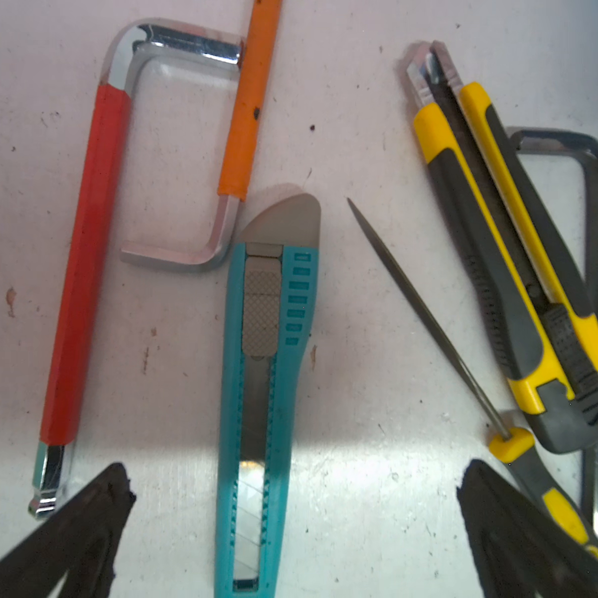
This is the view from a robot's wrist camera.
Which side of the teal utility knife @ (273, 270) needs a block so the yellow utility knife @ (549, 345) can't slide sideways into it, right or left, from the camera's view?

Right

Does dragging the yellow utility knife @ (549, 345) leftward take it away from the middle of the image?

No

